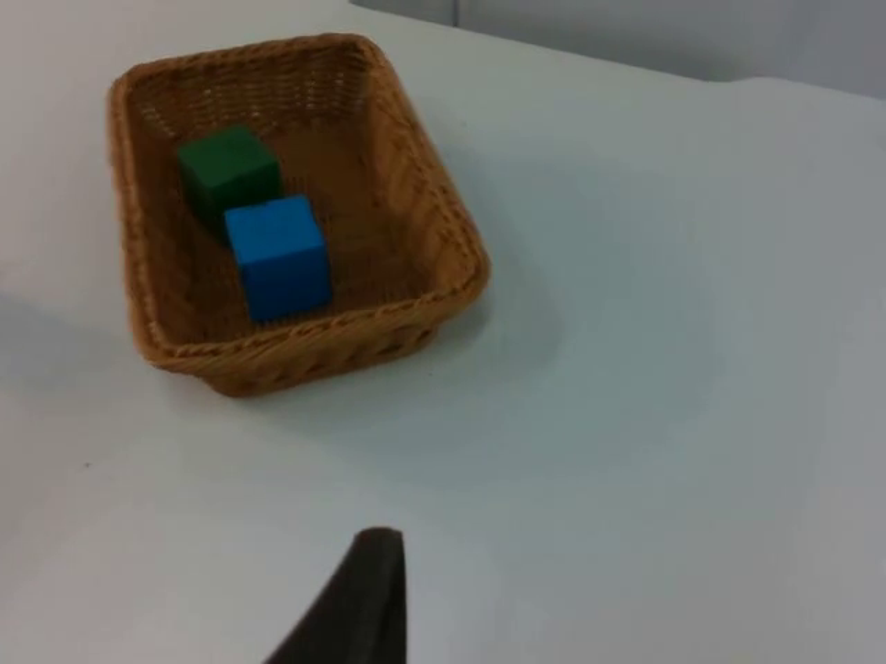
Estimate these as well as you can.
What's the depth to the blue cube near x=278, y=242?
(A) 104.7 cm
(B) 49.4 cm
B
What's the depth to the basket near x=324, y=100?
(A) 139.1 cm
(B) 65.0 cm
B
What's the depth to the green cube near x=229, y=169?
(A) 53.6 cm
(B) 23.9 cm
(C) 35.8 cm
A
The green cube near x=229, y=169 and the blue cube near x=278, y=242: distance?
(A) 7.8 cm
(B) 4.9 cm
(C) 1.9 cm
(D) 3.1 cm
A
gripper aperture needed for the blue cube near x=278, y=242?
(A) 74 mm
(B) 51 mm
B
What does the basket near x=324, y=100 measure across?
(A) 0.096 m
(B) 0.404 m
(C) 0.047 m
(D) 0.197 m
D
